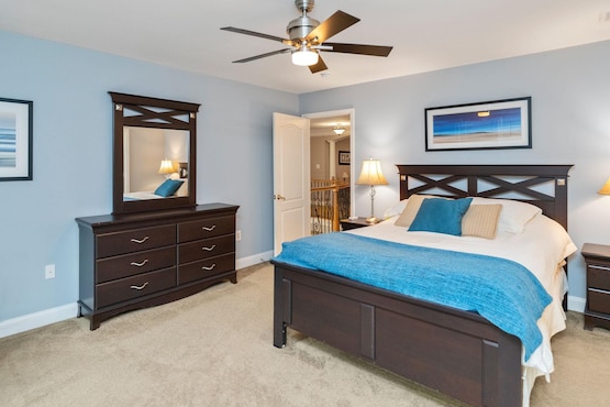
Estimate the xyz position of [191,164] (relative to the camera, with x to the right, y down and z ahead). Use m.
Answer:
(-1.30, -0.45, 4.24)

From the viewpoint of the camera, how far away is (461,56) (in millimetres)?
3726

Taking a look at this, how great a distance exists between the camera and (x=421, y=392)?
2214mm

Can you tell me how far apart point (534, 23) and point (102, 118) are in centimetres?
381

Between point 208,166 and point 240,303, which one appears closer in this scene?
point 240,303

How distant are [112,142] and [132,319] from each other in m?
1.70

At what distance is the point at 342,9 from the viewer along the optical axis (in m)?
2.61

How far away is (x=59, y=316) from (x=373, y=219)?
340 centimetres

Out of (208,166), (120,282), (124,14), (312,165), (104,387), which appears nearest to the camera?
(104,387)

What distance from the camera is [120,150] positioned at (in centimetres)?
362

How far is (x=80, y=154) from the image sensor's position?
340 cm

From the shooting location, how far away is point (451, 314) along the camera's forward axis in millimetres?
1899

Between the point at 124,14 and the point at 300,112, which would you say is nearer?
the point at 124,14

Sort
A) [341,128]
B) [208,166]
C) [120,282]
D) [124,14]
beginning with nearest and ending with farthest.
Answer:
[124,14] → [120,282] → [208,166] → [341,128]

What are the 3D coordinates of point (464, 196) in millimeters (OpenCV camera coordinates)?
(1741, -75, 4027)

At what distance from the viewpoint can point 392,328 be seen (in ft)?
7.02

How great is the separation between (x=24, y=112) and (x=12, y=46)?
0.52m

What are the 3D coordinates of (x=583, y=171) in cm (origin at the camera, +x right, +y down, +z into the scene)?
(256, -30, 340)

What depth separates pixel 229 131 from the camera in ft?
15.4

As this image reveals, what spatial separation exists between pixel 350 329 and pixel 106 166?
110 inches

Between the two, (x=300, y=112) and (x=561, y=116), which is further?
(x=300, y=112)

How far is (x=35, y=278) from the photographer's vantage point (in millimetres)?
3148

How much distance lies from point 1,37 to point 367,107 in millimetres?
3738
